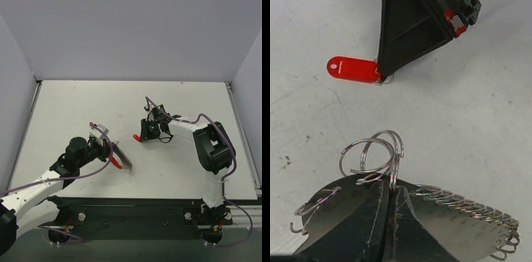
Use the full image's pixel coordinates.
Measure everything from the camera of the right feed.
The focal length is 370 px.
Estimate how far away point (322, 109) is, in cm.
31.3
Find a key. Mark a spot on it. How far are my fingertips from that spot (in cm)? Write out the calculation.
Where the fingertips would meet: at (389, 192), depth ≈ 14.9 cm
Key: at (353, 69), depth ≈ 32.9 cm
Forward = object depth − fingertip depth = 32.9 − 14.9 = 18.0 cm
Right of the fingertips ≈ -3.8 cm
Down from the fingertips ≈ -8.9 cm
Distance = √(forward² + right² + down²) = √(18.0² + (-3.8)² + (-8.9)²) = 20.4 cm
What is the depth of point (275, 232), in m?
0.269
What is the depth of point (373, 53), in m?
0.345
